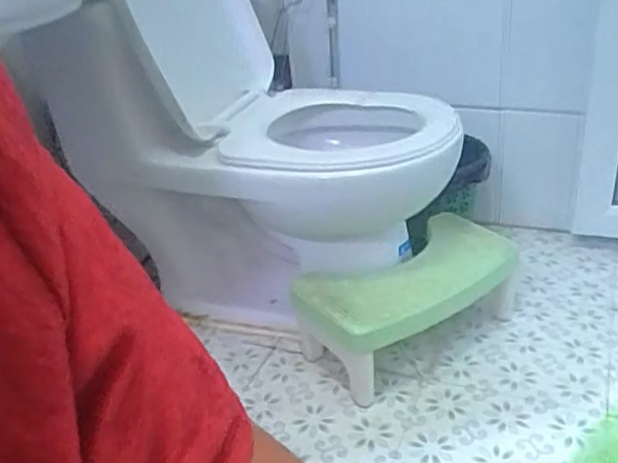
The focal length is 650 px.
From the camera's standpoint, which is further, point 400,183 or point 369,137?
point 369,137

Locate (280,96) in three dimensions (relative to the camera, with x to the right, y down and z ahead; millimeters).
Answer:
(-62, -296, 1421)

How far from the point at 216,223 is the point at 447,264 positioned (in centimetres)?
54.6

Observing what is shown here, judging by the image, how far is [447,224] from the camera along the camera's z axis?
52.91 inches

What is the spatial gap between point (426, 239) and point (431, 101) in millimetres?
265

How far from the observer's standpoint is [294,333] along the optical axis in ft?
4.27

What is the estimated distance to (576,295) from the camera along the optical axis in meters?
1.34

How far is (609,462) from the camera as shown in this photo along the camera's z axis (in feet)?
3.14

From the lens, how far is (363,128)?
4.356 ft

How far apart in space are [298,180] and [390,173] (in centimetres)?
15.6

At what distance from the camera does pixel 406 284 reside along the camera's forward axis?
3.723ft

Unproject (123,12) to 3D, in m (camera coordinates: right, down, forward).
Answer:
(-0.311, -0.369, 1.106)

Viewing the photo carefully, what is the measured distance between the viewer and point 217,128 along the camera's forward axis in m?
1.20

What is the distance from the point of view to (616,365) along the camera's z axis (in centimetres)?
114.7

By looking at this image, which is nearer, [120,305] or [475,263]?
[120,305]

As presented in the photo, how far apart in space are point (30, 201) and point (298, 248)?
41.60 inches

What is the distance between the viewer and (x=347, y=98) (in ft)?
4.32

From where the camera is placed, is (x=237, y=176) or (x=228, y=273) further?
(x=228, y=273)

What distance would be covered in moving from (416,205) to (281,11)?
957 mm

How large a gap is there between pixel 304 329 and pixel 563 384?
492mm

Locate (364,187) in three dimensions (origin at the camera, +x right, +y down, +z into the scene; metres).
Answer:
(0.091, -0.071, 1.052)

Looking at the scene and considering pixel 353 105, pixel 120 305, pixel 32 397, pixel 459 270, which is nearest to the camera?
pixel 32 397

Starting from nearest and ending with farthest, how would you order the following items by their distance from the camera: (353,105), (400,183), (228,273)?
(400,183), (353,105), (228,273)
